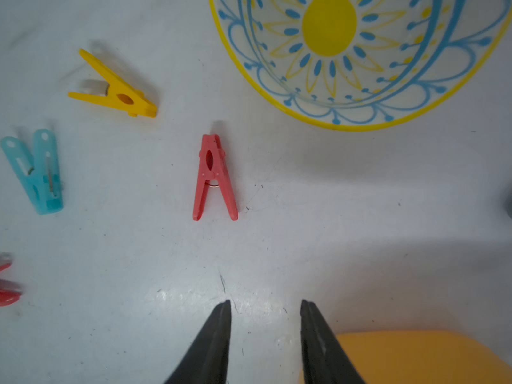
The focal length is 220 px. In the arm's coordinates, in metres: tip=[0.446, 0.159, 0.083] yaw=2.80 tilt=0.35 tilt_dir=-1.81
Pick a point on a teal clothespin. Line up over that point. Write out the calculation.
Teal clothespin: pixel (37, 175)
Going straight down, the gripper lands at: (271, 253)
Gap right in the image ≈ -0.169 m
Gap up in the image ≈ 0.054 m
Image right, in the arm's axes = (cos(yaw), sin(yaw)) = (cos(2.80), sin(2.80)) = (-0.942, 0.335)
Image up, in the arm's axes = (-sin(yaw), cos(yaw)) = (-0.335, -0.942)
Move = gap right × image right + gap up × image up = -0.169 × (-0.942, 0.335) + 0.054 × (-0.335, -0.942) = (0.141, -0.107) m
New position = tip + move = (0.446, 0.159) + (0.141, -0.107) = (0.587, 0.052) m
Length of the move = √(0.141² + (-0.107)²) = 0.177 m
Lined up before moving (within 0.02 m)? 0.177 ≥ 0.02, so no
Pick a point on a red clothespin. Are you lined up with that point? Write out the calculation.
Red clothespin: pixel (212, 167)
Going straight down, the gripper lands at: (271, 253)
Gap right in the image ≈ -0.039 m
Gap up in the image ≈ 0.060 m
Image right, in the arm's axes = (cos(yaw), sin(yaw)) = (cos(2.80), sin(2.80)) = (-0.942, 0.335)
Image up, in the arm's axes = (-sin(yaw), cos(yaw)) = (-0.335, -0.942)
Move = gap right × image right + gap up × image up = -0.039 × (-0.942, 0.335) + 0.060 × (-0.335, -0.942) = (0.017, -0.070) m
New position = tip + move = (0.446, 0.159) + (0.017, -0.070) = (0.463, 0.089) m
Length of the move = √(0.017² + (-0.070)²) = 0.072 m
Lined up (within 0.02 m)? 0.072 ≥ 0.02, so no
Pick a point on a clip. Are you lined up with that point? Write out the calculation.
Clip: pixel (123, 98)
Going straight down, the gripper lands at: (271, 253)
Gap right in the image ≈ -0.099 m
Gap up in the image ≈ 0.102 m
Image right, in the arm's axes = (cos(yaw), sin(yaw)) = (cos(2.80), sin(2.80)) = (-0.942, 0.335)
Image up, in the arm's axes = (-sin(yaw), cos(yaw)) = (-0.335, -0.942)
Move = gap right × image right + gap up × image up = -0.099 × (-0.942, 0.335) + 0.102 × (-0.335, -0.942) = (0.059, -0.129) m
New position = tip + move = (0.446, 0.159) + (0.059, -0.129) = (0.505, 0.030) m
Length of the move = √(0.059² + (-0.129)²) = 0.142 m
Lined up (within 0.02 m)? 0.142 ≥ 0.02, so no
